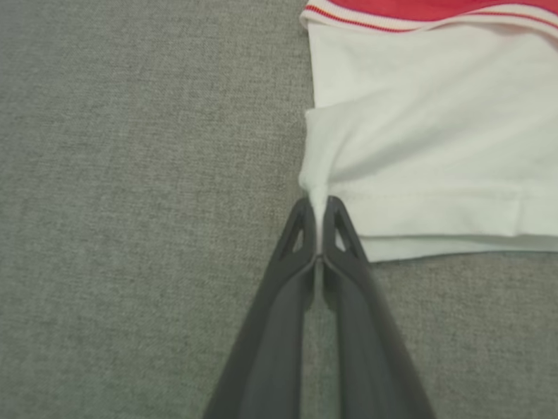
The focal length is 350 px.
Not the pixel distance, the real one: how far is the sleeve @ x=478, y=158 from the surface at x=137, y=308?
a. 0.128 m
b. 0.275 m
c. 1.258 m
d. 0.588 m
a.
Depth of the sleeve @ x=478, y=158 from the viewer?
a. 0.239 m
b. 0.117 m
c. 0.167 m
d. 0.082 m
b.
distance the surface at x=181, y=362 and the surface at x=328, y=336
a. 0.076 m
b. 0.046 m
b.
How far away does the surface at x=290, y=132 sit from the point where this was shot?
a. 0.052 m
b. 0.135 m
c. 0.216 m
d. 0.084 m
b.
